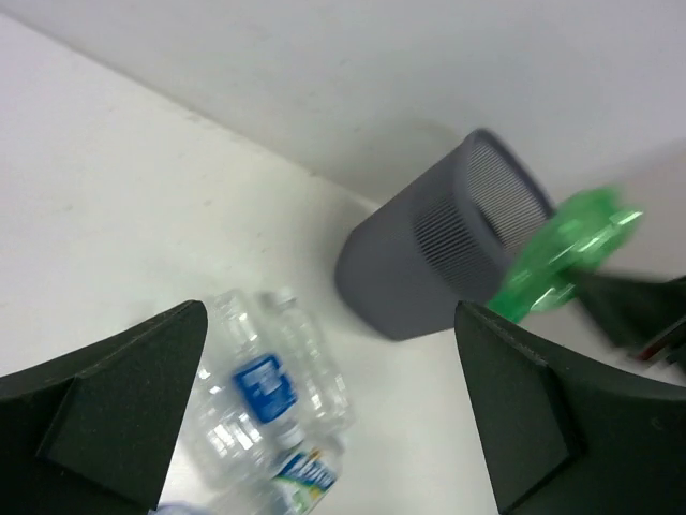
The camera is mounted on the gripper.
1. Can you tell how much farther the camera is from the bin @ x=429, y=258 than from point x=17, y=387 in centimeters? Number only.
50.2
